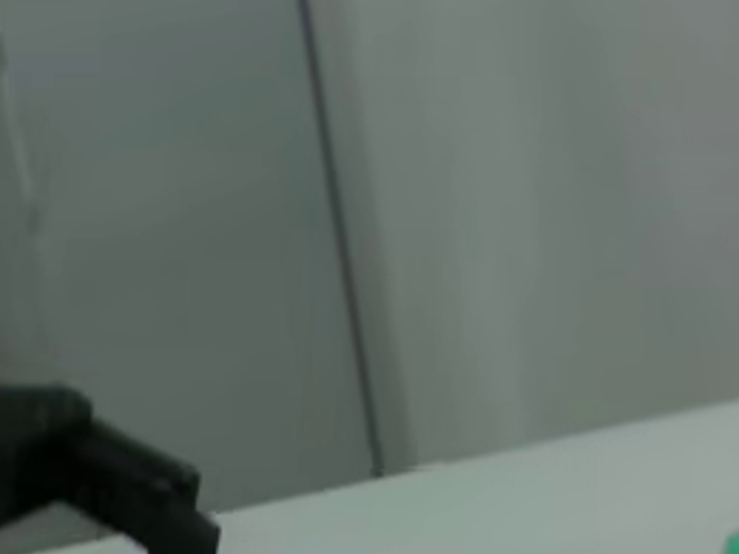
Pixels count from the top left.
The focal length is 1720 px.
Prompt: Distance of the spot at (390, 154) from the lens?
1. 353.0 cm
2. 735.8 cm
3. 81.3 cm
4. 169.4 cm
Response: 4

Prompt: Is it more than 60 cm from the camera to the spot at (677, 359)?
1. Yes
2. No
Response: 1

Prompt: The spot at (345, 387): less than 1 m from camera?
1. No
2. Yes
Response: 1

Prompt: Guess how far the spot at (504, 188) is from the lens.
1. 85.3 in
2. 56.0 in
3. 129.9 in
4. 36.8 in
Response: 2

